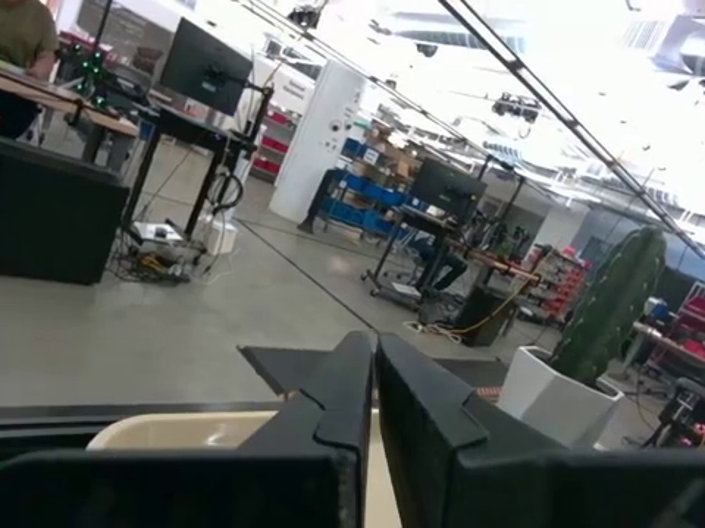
From the viewpoint of this photo, point (432,82) is 19.8 ft away.
From the viewpoint of this photo, point (513,121) is 19.6 ft away.
From the viewpoint of this photo, point (614,285) is 2.1 ft away.
From the viewpoint of this photo, point (431,147) is 20.5 ft away.
From the viewpoint of this photo, point (426,129) is 20.4 ft away.
From the viewpoint of this photo, point (698,395) is 3.7 ft away.
The camera is separated from point (611,228) by 18.6 ft.
The Euclidean distance from point (611,228) to point (431,147) measures 7.7 ft.
